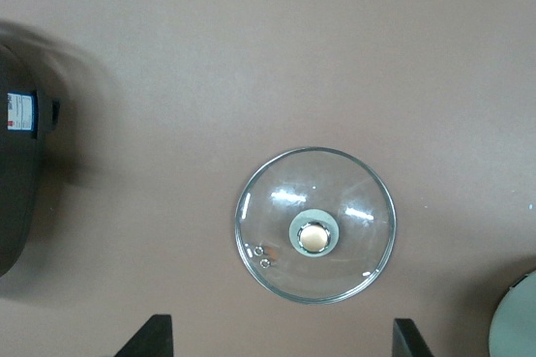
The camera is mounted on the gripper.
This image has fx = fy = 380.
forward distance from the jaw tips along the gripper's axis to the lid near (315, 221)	35.9 centimeters.
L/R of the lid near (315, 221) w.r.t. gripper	Right.
